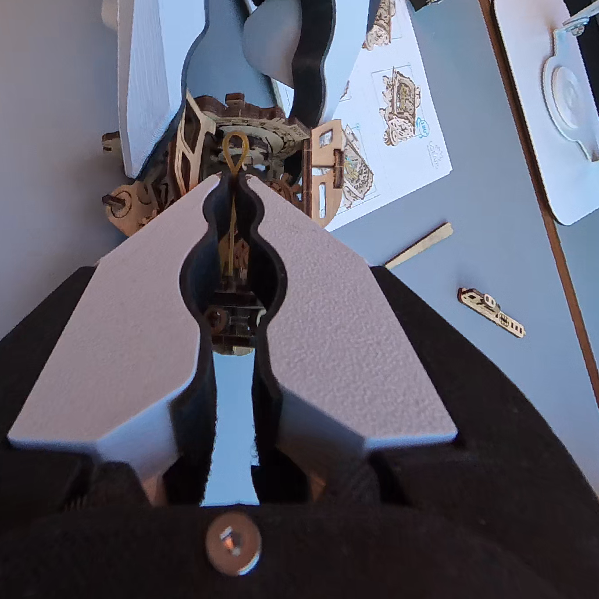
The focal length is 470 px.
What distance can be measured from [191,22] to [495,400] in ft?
0.385

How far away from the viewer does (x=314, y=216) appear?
16.3 centimetres

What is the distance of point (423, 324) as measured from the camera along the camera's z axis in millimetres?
88

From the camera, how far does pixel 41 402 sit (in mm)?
68

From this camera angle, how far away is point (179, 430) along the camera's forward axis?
0.074 m

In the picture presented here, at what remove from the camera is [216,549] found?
0.056 metres

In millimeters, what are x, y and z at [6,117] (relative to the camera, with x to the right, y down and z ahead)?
(-111, -68, 154)

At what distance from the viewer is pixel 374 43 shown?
285 mm

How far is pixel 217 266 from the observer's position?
110 millimetres

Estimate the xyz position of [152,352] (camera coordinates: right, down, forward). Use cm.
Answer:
(-2.5, 0.8, 7.7)

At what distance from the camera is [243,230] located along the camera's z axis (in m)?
0.129

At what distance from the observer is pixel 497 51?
15.86 inches

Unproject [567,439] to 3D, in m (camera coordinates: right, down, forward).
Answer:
(0.205, 0.103, 0.428)
